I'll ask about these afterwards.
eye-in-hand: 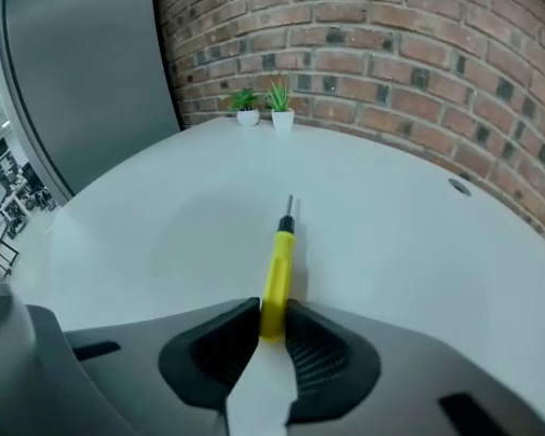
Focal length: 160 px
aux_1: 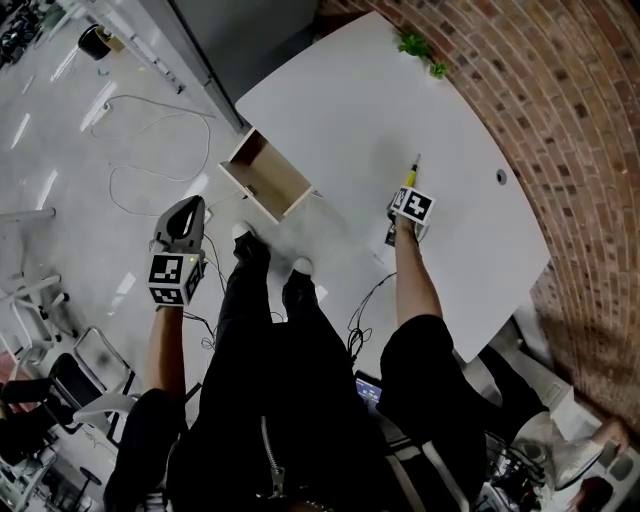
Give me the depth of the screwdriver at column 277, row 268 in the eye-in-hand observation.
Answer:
12 cm
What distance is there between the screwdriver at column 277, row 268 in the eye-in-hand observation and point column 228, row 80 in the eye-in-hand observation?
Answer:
58 cm
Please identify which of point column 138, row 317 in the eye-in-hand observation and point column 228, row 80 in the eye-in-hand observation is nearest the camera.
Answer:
point column 138, row 317 in the eye-in-hand observation
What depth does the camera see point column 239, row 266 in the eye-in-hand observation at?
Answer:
14 cm
